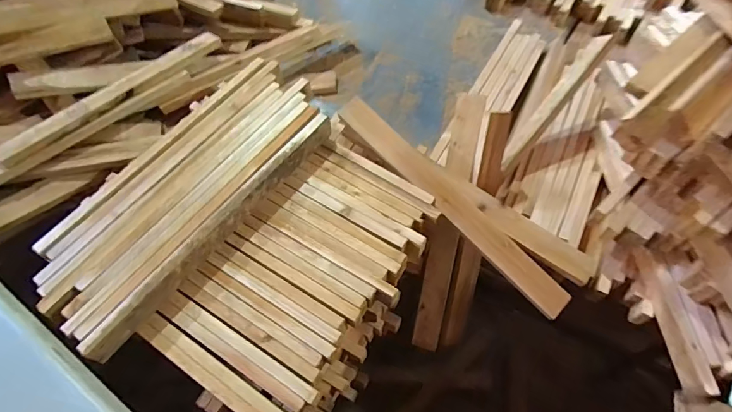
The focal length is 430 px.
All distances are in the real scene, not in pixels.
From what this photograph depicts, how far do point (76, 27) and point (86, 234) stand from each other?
50.6 centimetres

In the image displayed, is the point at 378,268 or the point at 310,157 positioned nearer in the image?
the point at 378,268

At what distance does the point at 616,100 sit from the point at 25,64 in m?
1.114

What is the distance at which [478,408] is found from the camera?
129.4cm

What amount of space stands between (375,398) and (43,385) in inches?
34.17

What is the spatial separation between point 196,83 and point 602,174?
866mm

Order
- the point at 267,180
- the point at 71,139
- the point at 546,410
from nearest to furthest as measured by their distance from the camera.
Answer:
the point at 267,180
the point at 71,139
the point at 546,410

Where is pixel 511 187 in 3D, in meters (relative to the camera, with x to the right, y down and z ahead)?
(0.279, -0.036, 0.822)

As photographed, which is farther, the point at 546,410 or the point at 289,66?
the point at 546,410

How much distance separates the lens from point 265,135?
2.418 ft

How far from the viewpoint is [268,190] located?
70.8 centimetres

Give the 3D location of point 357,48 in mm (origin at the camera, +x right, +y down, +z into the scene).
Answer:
(-22, -401, 1093)

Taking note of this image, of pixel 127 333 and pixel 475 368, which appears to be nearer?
pixel 127 333

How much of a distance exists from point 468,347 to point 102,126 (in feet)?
3.770

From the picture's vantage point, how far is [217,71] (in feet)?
3.200

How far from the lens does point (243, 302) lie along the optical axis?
0.629m

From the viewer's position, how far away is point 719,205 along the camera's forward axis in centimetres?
57.4

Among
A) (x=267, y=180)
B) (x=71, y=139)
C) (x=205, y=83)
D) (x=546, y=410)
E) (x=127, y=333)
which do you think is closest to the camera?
(x=127, y=333)

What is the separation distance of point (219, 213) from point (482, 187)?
451 millimetres

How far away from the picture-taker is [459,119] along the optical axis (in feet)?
2.515

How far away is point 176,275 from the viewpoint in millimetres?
615

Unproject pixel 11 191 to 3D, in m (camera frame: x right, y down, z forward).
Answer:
(-0.607, -0.024, 0.736)

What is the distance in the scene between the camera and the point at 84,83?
87.2cm
